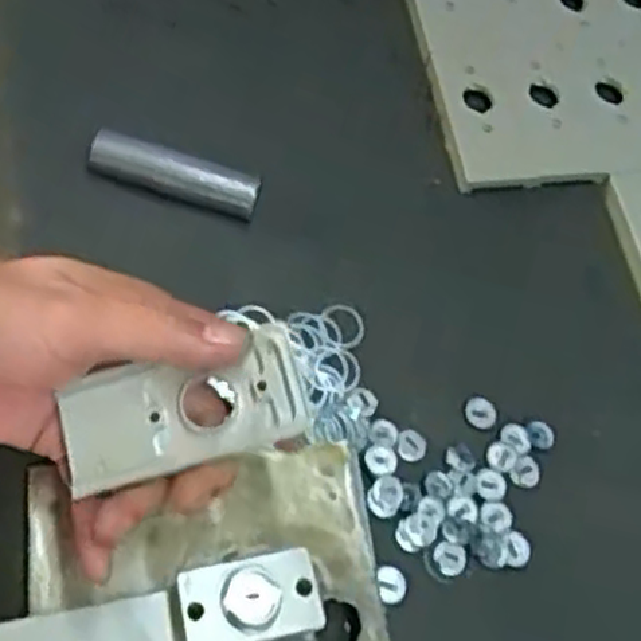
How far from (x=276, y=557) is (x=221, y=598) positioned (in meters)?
0.028

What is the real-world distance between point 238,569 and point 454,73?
326 mm

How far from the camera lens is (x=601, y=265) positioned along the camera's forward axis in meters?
0.537

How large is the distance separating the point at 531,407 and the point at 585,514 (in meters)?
0.054

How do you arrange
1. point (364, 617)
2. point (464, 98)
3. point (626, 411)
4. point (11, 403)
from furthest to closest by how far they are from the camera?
1. point (464, 98)
2. point (626, 411)
3. point (364, 617)
4. point (11, 403)

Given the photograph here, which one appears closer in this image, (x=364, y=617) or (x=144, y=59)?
(x=364, y=617)

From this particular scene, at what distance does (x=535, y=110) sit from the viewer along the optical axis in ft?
1.827

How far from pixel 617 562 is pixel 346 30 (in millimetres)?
334

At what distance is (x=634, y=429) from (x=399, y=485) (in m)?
0.131

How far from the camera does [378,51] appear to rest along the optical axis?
1.865ft

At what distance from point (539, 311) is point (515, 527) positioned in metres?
0.116

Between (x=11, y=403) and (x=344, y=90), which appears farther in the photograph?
(x=344, y=90)

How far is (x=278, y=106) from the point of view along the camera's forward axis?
1.840ft

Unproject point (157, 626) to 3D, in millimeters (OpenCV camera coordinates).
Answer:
(-67, 121, 396)

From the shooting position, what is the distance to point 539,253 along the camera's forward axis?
1.748 ft

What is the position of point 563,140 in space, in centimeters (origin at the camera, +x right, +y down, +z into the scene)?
(14.2, -10.8, 55.2)

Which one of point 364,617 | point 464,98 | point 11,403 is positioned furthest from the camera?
point 464,98

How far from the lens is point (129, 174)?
495 mm

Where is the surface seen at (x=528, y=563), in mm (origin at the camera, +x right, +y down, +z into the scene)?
(94, 108, 466)

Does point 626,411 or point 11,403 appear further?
point 626,411

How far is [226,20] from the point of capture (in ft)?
1.864

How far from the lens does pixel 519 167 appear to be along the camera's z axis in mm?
542

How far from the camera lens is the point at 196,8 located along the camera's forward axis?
565 mm
